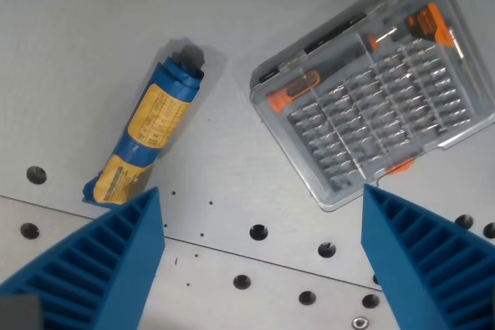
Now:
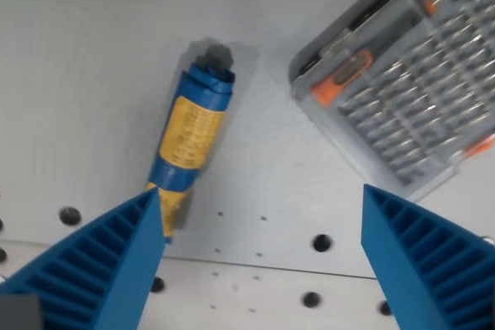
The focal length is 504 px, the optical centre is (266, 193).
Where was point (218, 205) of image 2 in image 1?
[173, 184]
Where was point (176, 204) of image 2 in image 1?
[135, 177]
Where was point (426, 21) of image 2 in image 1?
[368, 55]
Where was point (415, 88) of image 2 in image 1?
[352, 110]
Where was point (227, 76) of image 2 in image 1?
[197, 73]
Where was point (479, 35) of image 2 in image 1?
[410, 73]
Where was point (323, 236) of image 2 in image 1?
[260, 227]
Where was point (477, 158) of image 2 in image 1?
[398, 177]
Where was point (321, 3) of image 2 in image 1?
[285, 26]
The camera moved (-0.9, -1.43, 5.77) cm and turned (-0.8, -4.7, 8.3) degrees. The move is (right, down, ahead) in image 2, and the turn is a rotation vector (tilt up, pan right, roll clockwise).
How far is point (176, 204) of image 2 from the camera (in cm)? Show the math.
In image 1: (135, 177)
Lens distortion: small
Without the rotation = (135, 177) rotated by (0.8, 4.7, -8.3) degrees = (177, 186)
Parallax in y = 186 - 204 = -18 px
Pixels from centre = 186 - 193 = -7 px
Depth = (focal length × move down - pixels from centre × move ahead) / parallax = (504 × (-1.43) - (-7) × 5.77) / (-18) = (-720.72 - (-40.39)) / (-18) = -680.33 / (-18) = 37.8 cm
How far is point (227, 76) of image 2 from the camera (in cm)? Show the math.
In image 1: (197, 73)
Lens distortion: small
Without the rotation = (197, 73) rotated by (0.8, 4.7, -8.3) degrees = (221, 75)
Parallax in x = 221 - 227 = -6 px, too small to triangulate
Depth by eye ≈ 35.1 cm
